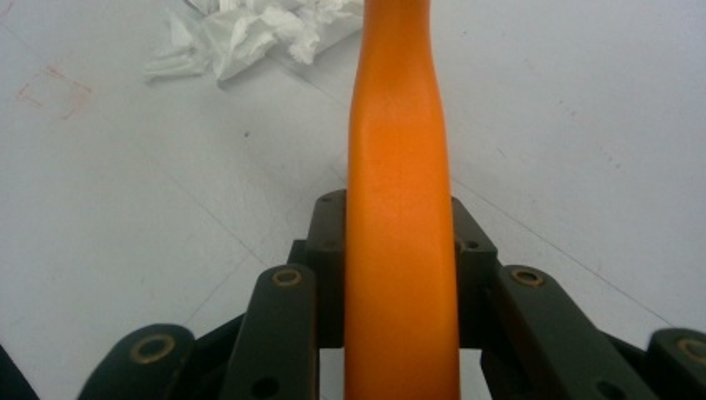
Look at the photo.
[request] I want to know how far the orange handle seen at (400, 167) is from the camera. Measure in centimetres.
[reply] Roughly 7.9 cm.
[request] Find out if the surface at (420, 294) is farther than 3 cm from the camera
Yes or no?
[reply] yes
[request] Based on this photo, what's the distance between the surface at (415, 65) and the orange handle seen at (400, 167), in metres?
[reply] About 0.026 m apart.
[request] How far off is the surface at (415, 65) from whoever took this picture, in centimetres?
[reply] Somewhere near 8.6 cm.
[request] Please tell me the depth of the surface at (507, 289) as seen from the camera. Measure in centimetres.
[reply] Close to 6.8 cm.
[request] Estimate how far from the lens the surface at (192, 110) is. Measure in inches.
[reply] Close to 8.3 in.
